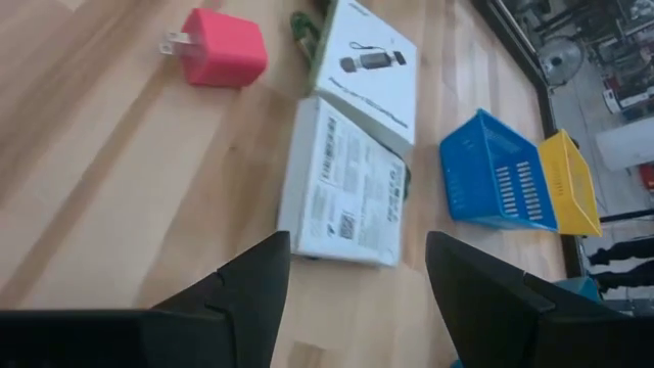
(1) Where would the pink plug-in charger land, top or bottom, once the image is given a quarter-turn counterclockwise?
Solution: bottom
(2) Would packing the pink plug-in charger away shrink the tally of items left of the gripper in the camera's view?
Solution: yes
